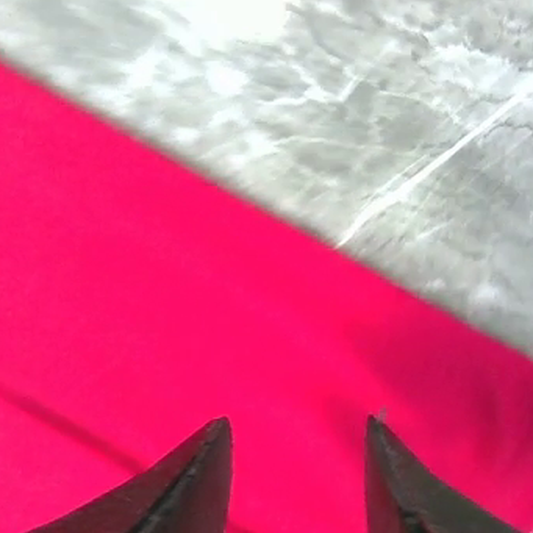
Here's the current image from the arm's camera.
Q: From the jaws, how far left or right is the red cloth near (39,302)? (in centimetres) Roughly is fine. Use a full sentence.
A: The TCP must translate sideways to align with the red cloth, by 9cm left.
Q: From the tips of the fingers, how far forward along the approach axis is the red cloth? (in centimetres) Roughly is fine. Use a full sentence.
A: Along where the gripper points, the separation between its tips and the red cloth is 6cm.
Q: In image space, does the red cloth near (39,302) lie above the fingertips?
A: Yes.
